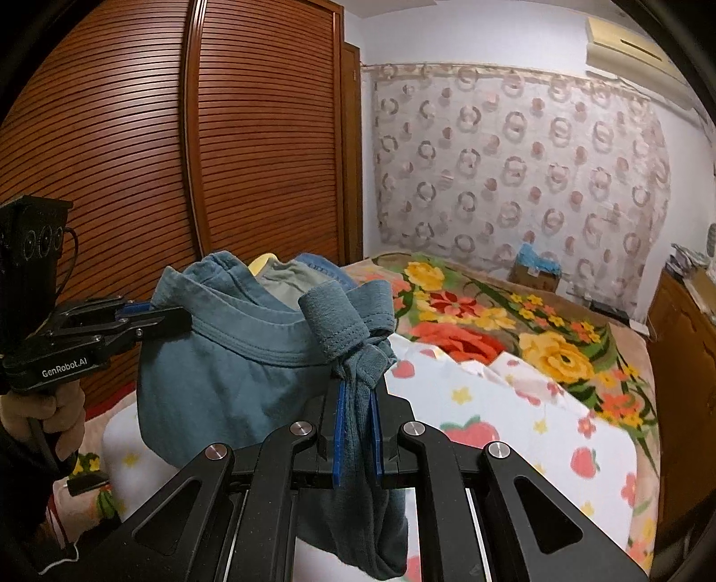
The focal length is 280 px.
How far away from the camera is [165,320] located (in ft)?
0.55

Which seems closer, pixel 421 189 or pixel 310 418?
pixel 310 418

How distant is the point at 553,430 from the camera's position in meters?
0.27

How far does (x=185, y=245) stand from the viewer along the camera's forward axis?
687 millimetres

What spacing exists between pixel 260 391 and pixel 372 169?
2.14 metres

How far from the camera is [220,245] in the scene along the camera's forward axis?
0.78 metres

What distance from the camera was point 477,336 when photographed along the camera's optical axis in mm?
857

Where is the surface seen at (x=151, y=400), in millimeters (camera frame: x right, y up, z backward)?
(-138, -62, -151)

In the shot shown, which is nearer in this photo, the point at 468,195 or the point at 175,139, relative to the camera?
the point at 175,139

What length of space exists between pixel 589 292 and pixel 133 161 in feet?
7.40

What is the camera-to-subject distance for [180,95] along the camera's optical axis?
48.0cm

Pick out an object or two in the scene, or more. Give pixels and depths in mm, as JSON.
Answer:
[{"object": "pants", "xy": [233, 372], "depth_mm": 170}, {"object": "bed", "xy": [506, 425], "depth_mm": 290}, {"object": "slatted wardrobe", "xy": [179, 157], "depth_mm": 571}]

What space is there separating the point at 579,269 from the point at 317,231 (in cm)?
160.0

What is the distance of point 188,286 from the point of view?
0.573 ft

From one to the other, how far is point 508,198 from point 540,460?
5.645ft

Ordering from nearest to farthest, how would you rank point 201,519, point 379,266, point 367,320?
point 201,519, point 367,320, point 379,266

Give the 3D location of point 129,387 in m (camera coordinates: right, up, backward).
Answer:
(-0.623, -0.214, -0.588)

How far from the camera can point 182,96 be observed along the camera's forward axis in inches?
19.08
